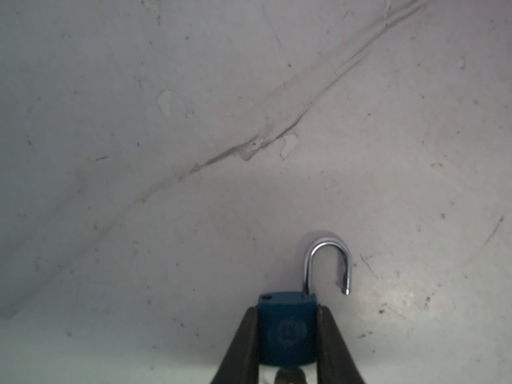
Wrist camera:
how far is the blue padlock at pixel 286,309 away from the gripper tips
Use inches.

0.4 inches

